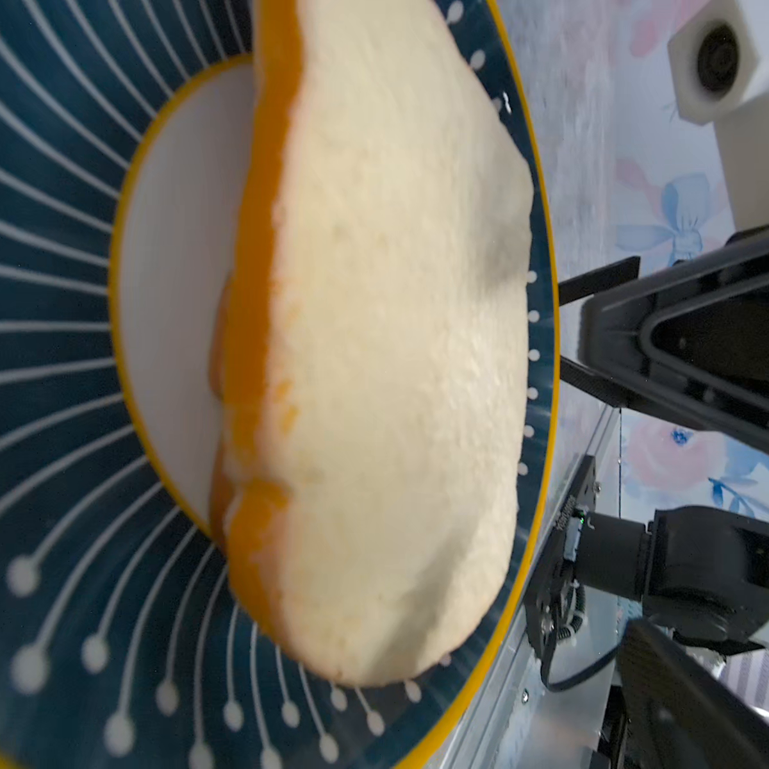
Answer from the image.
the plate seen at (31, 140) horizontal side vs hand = left
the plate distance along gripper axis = 1.3 centimeters
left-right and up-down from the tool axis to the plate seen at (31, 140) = 5.9 centimeters left / 9.0 centimeters up
